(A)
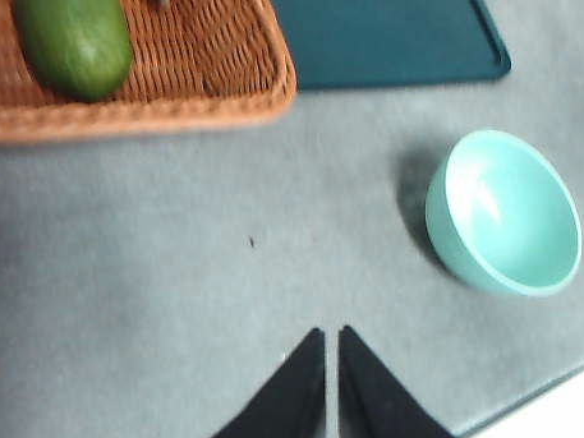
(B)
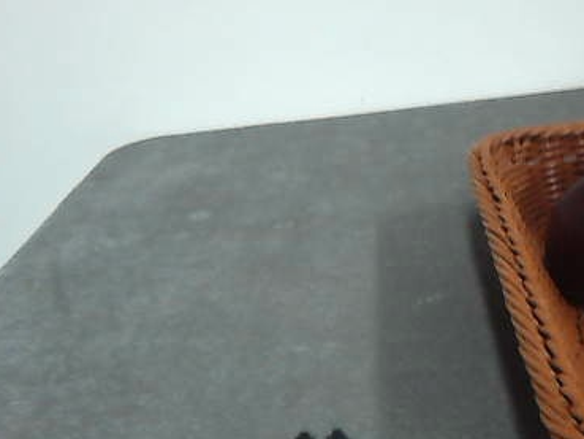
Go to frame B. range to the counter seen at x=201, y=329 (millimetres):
408
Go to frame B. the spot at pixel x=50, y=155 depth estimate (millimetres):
763
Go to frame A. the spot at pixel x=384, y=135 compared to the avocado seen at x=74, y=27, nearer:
avocado seen at x=74, y=27
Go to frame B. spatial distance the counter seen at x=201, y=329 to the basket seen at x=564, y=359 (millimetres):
220
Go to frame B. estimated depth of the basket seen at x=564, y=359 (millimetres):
244
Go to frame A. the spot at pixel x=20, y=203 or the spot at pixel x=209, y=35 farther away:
spot at pixel x=209, y=35
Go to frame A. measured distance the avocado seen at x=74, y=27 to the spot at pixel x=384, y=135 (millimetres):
233
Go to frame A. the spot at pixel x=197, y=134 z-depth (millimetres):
371
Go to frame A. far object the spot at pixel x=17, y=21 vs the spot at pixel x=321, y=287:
spot at pixel x=321, y=287
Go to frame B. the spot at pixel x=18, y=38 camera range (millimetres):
722
